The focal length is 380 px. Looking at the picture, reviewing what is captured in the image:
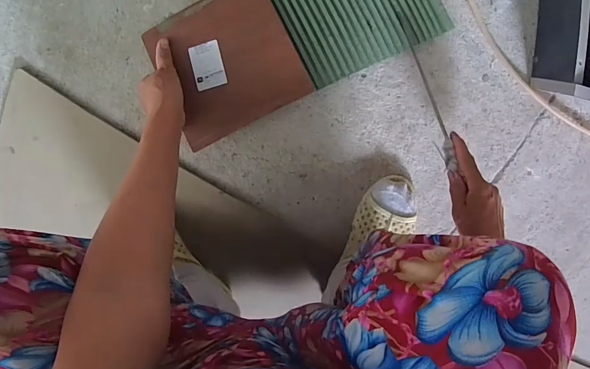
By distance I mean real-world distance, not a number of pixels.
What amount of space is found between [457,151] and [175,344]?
0.39 metres

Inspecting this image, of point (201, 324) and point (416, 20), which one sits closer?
point (201, 324)

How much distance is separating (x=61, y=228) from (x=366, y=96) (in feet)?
1.73

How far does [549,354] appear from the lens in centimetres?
14.3

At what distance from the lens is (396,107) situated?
1.670 ft

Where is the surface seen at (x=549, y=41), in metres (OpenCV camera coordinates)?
(0.359, -0.200, 0.426)

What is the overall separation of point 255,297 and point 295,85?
1.074 ft

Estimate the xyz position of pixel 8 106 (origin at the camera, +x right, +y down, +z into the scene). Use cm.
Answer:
(-47.2, -12.2, 48.8)

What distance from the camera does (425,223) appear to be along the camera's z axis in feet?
1.83

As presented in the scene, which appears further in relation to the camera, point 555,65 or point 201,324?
point 555,65

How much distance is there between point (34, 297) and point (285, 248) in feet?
1.27

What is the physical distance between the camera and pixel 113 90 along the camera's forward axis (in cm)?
50.1

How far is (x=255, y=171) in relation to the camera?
0.54 meters

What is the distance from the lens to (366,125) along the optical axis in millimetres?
518

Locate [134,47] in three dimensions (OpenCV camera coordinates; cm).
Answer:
(-23.0, -19.1, 48.4)

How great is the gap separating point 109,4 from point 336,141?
385 mm

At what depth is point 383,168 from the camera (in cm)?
53.5

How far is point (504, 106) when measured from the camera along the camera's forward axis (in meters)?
0.50

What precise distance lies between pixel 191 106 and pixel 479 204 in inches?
14.95

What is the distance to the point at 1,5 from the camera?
0.44 metres
